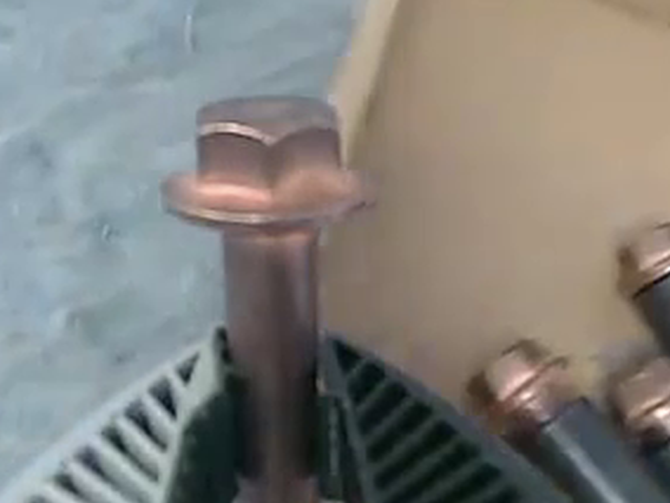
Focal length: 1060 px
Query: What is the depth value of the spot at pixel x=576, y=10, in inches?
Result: 9.9 inches
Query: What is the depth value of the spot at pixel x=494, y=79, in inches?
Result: 9.5 inches
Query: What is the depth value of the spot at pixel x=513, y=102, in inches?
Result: 9.4 inches
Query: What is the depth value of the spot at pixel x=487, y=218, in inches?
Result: 8.9 inches
